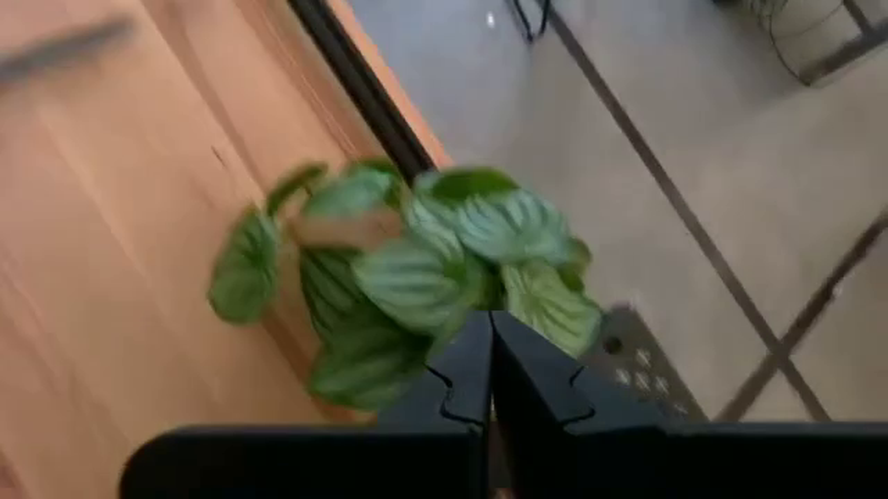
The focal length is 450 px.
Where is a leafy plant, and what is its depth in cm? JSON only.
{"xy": [486, 254], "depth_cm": 20.3}
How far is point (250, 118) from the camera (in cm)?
31.9
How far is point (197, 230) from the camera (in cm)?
28.7
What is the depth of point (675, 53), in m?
1.960
